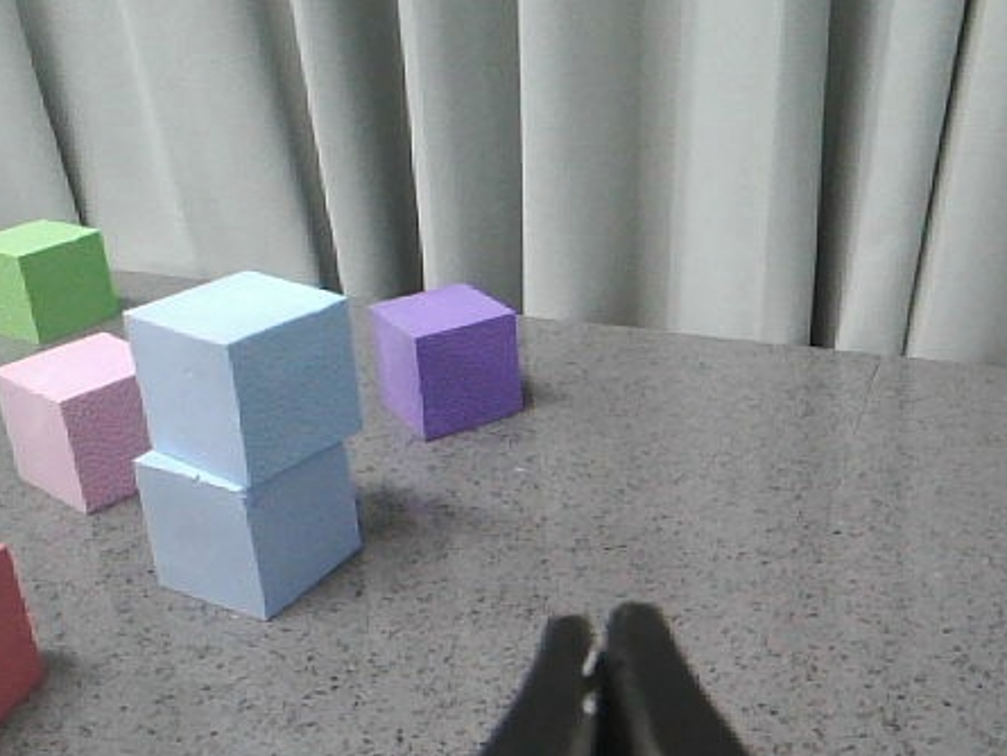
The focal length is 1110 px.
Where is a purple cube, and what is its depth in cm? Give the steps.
Pixel: (451, 381)
Opposite edges: (440, 288), (455, 430)
Span in the image = √((455 - 440)² + (430 - 288)²) = 143 px
Real span ≈ 8.1 cm
Distance from the camera = focal length · real span / span in the image = 1110 · 8.1 / 143 = 62.9 cm
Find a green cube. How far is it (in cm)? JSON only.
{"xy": [37, 275], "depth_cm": 70.6}
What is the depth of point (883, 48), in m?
0.62
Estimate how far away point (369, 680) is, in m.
0.42
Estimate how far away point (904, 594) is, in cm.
45.7
